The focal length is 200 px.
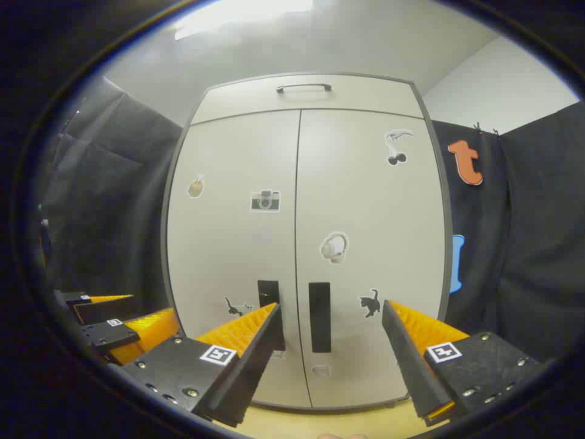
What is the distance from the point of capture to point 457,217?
634 millimetres

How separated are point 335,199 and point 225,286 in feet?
0.776

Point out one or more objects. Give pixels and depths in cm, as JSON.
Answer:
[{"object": "thin dark horizontal handle", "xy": [308, 85], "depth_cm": 32.5}, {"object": "tall pale-grey double-door shoe cabinet", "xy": [306, 244], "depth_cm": 28.2}, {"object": "black cat sticker", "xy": [370, 303], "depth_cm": 25.7}]

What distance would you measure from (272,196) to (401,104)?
344 mm

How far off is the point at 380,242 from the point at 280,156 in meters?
0.221

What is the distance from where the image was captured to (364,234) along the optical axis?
272 mm

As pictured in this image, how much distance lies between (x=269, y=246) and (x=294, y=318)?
13.7 cm

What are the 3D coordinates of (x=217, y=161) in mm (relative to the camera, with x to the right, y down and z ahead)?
(-136, -115, 315)

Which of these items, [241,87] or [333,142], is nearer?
[333,142]

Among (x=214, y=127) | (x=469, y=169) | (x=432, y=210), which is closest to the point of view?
(x=432, y=210)

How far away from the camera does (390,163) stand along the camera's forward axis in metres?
0.281

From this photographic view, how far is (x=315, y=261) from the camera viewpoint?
0.277 m

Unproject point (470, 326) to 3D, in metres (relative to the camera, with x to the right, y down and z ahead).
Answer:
(0.931, 0.682, 0.563)

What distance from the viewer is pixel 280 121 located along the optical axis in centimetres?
31.5

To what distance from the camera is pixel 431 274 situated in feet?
0.810

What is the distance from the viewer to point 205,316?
0.288 m

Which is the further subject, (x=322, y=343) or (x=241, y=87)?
(x=241, y=87)

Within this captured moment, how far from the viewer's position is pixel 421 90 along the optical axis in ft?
5.211
